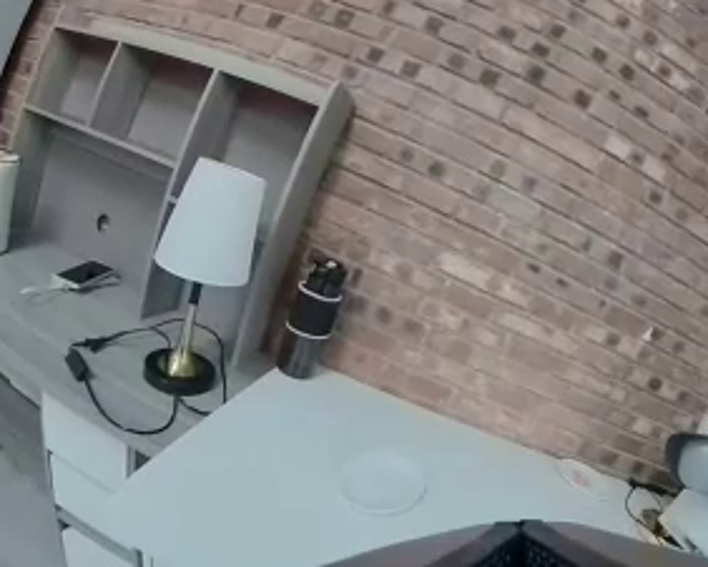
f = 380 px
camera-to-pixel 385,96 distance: 83.8cm
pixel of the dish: 387,477
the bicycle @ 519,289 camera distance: Bicycle not visible
